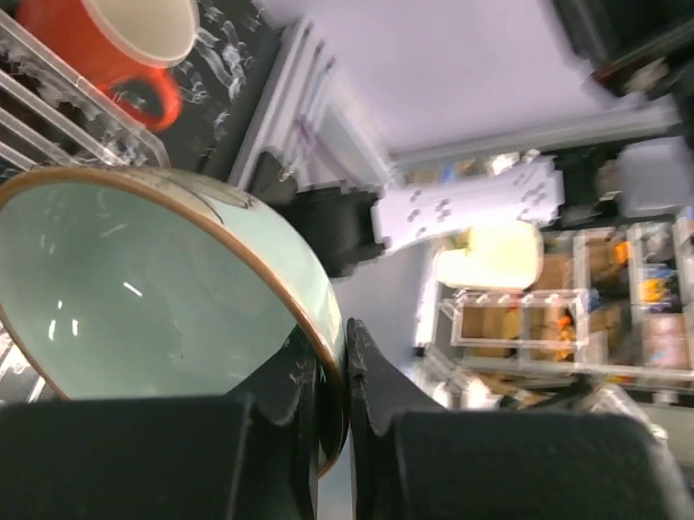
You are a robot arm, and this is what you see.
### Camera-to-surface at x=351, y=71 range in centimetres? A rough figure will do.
66

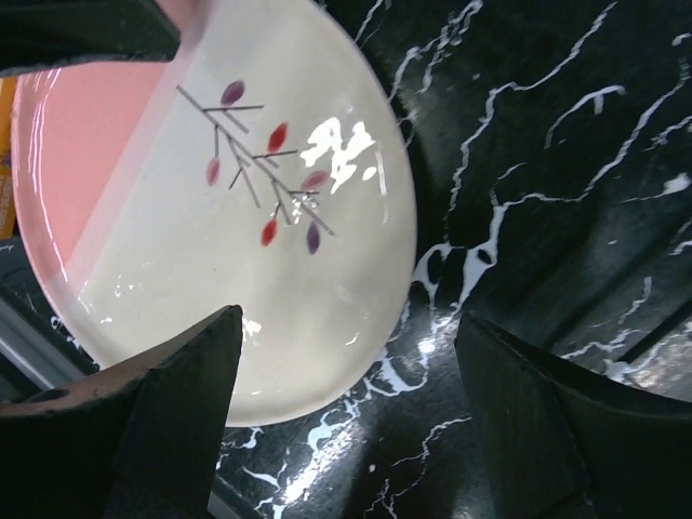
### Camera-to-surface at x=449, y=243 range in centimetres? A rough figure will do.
17

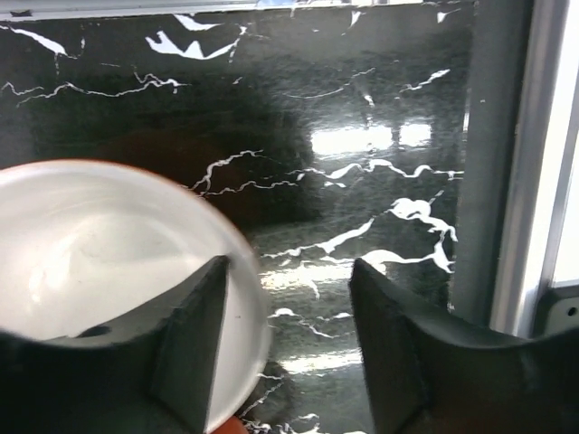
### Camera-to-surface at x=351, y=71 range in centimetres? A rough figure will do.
16

